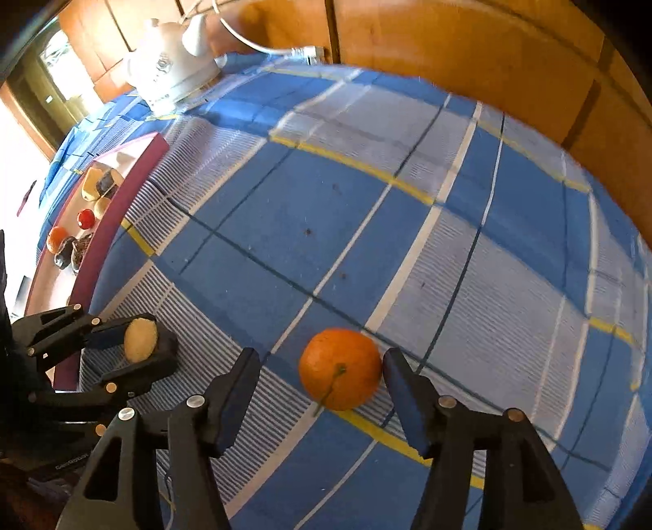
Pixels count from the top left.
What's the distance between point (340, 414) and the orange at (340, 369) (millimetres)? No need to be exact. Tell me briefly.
About 40 mm apart.
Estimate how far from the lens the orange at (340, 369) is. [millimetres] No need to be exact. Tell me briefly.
It's roughly 106 mm from the lens.
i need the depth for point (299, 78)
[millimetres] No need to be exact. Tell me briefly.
Looks like 262 mm.
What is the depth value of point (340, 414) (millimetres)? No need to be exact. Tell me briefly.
126 mm or so.
